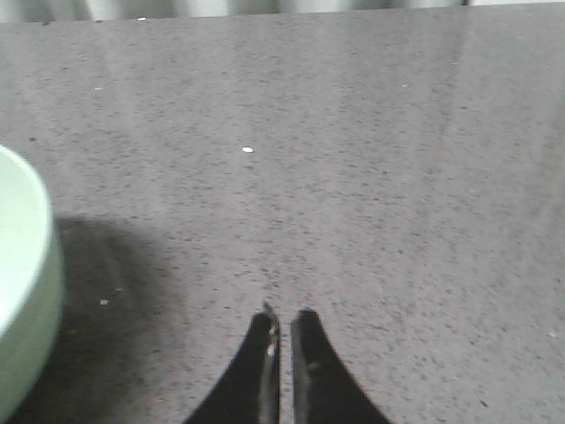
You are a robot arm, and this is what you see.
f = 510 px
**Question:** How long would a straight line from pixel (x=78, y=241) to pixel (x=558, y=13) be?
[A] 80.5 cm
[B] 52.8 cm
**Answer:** [B]

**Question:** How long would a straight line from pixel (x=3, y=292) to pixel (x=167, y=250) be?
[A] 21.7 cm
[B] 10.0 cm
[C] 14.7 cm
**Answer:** [B]

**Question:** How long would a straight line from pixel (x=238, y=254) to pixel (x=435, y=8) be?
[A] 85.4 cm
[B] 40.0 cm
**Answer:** [B]

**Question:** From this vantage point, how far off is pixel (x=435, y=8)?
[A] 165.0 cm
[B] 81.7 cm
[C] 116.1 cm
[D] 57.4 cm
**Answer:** [D]

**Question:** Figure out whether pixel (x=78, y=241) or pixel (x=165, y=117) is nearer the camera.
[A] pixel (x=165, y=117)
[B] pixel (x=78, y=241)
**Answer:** [B]

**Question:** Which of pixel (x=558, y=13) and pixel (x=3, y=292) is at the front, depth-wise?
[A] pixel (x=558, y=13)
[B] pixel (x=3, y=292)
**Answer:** [B]

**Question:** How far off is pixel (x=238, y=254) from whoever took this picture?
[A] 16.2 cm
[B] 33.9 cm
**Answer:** [B]

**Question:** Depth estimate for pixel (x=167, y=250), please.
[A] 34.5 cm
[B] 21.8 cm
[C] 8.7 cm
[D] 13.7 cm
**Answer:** [A]

